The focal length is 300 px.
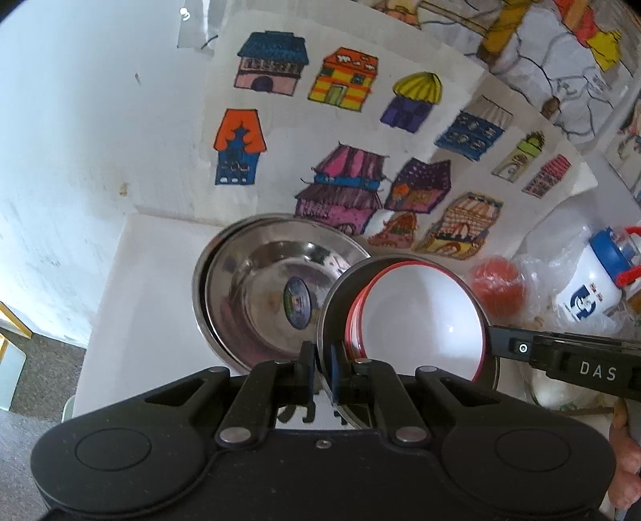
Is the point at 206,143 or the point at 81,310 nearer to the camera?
the point at 206,143

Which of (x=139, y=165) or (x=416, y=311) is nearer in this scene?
(x=416, y=311)

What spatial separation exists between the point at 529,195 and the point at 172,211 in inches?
15.10

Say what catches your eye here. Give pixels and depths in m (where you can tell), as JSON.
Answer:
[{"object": "white table", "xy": [148, 280], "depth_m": 0.236}, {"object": "steel plate", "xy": [336, 304], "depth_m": 0.151}, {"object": "red ball", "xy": [497, 289], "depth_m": 0.293}, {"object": "floor", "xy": [40, 360]}]

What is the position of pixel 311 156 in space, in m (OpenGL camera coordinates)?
(-0.011, 0.098, -0.233)

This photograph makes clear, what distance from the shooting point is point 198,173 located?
241 millimetres

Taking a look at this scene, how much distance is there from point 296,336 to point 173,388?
0.17 meters

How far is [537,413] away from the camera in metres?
0.06

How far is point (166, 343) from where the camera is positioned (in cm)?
21.4

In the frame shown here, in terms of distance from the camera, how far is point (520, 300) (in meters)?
0.29

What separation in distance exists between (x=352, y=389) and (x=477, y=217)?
0.27 metres

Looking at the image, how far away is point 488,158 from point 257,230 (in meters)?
0.23

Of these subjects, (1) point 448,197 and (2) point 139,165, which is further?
(1) point 448,197

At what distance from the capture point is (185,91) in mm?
176

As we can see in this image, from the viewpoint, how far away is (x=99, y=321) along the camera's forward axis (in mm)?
201

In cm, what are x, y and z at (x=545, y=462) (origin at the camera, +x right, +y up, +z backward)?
(4.6, -3.9, -4.0)

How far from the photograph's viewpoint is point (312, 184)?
10.12 inches

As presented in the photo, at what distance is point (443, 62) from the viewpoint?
0.16 metres
